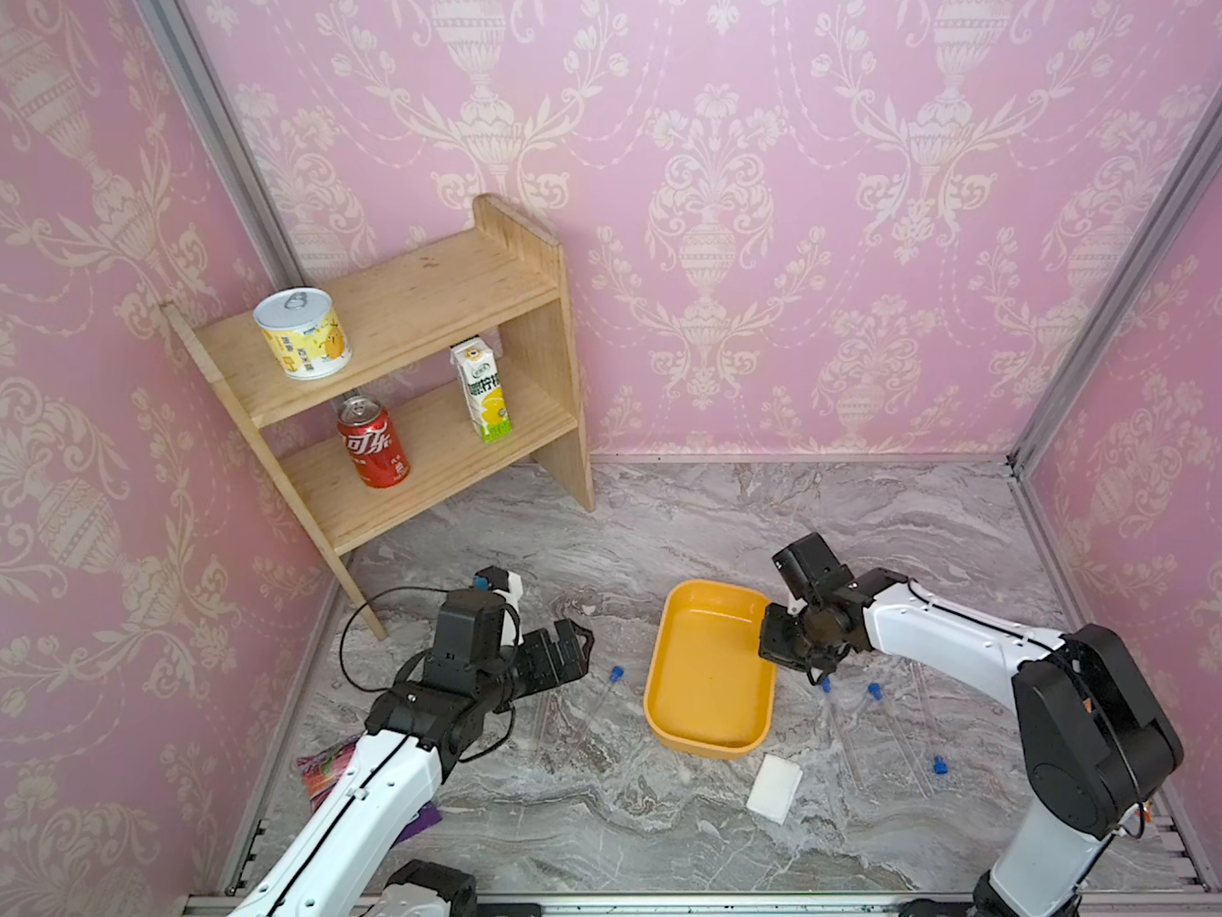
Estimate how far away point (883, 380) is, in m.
1.129
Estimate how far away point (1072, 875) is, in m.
0.577
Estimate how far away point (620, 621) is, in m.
1.018
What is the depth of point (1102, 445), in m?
1.056
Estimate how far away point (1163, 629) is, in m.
0.929
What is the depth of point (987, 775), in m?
0.870
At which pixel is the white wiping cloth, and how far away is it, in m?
(777, 783), 0.863 m
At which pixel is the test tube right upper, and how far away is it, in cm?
(875, 689), 95.2 cm
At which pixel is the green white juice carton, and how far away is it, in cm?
(475, 362), 86.7 cm
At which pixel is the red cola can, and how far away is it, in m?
(366, 425), 0.821 m
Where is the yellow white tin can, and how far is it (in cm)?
(303, 327), 67.2 cm
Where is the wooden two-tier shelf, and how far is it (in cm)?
(367, 394), 115.6 cm
